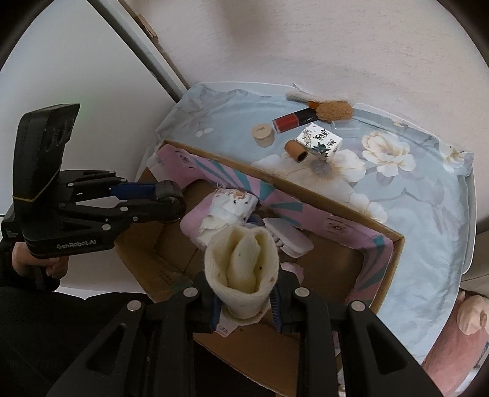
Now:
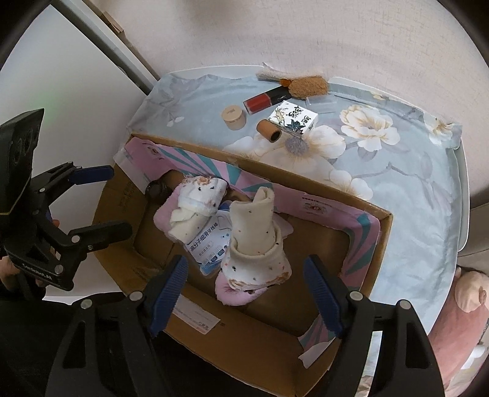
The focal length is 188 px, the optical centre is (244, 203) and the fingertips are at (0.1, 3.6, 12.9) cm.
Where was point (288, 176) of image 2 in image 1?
[316, 196]
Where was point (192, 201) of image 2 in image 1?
[226, 212]
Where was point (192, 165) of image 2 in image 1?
[225, 178]
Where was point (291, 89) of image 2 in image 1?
[319, 112]
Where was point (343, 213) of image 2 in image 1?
[362, 234]
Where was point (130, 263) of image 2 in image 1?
[152, 264]
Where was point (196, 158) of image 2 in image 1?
[231, 172]
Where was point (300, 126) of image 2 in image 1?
[326, 149]
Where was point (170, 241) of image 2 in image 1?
[194, 247]
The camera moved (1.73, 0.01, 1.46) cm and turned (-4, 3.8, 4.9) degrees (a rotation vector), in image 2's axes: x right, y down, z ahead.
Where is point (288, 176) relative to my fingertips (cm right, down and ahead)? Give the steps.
Same point in image 1: (316, 196)
Lens distortion: too large to triangulate
Depth by eye ≈ 14.1 cm
Right of the camera = (x - centre x) · depth / focal length = (288 - 244) · 14.1 / 188 = 3.3 cm
Down from the camera = (y - centre y) · depth / focal length = (176 - 203) · 14.1 / 188 = -2.0 cm
Offset = (right, down, depth) - fingertips = (3.3, -2.0, 14.1) - (0.1, 3.6, 12.9) = (3.2, -5.6, 1.2) cm
Between the fingers? no
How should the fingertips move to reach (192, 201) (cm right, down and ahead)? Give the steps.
Same point in image 1: (226, 212)
Lens distortion: too large to triangulate
Depth by eye ≈ 19.2 cm
Right of the camera ≈ -5.5 cm
Down from the camera ≈ -0.3 cm
Offset = (right, down, depth) - fingertips = (-5.5, -0.3, 19.2) - (0.1, 3.6, 12.9) = (-5.6, -3.9, 6.3) cm
Between the fingers? no
